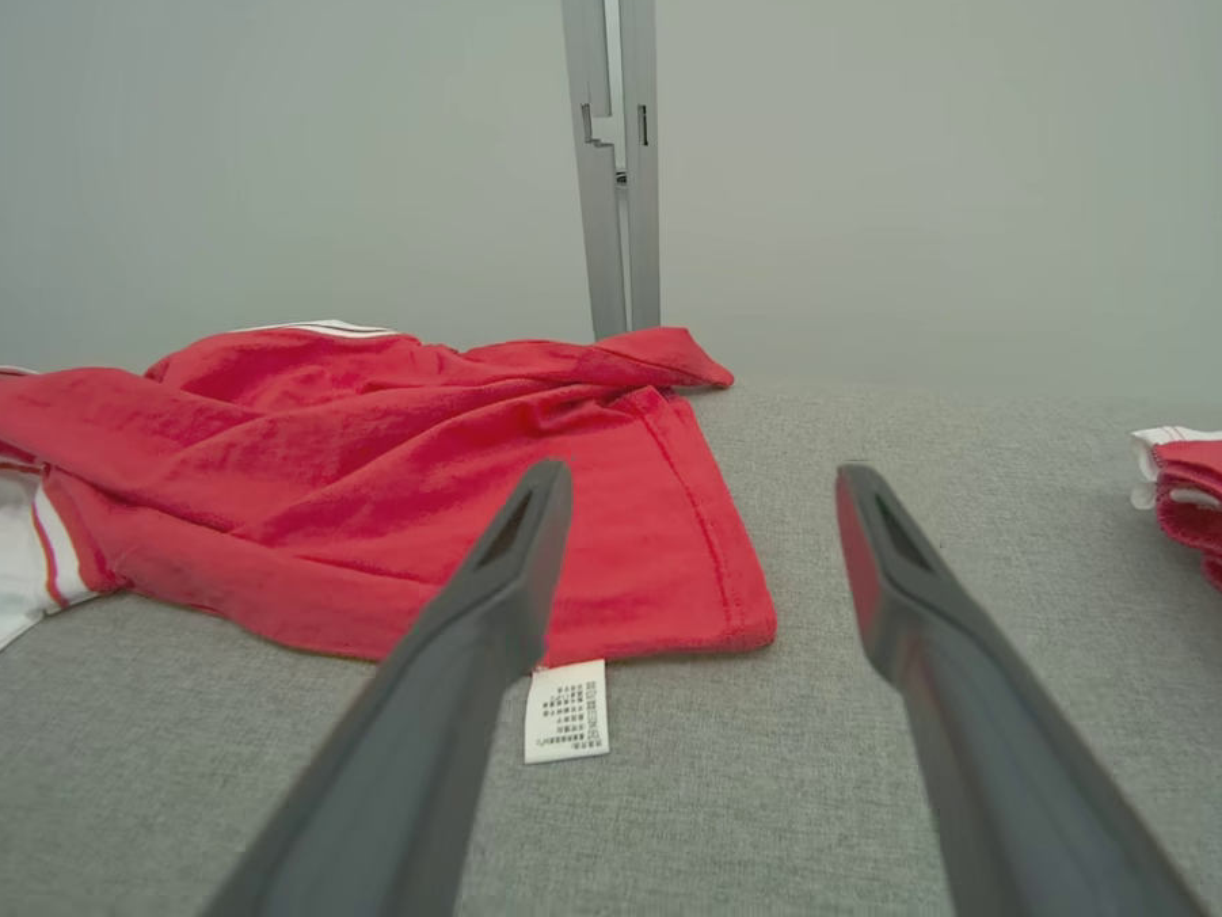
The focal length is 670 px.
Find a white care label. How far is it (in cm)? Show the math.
Location: (567, 691)
Endpoints: (562, 667), (567, 759)
Size in the image = √((567 − 562)² + (759 − 667)²) = 92 px
Actual size ≈ 2.9 cm
Distance from the camera = focal length × actual size / size in the image = 670 × 2.9 / 92 = 21.1 cm
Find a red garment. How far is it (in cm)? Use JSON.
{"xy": [278, 478], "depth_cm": 28.8}
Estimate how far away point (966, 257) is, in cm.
66.1
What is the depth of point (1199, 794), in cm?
19.2
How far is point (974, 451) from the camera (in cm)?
35.2
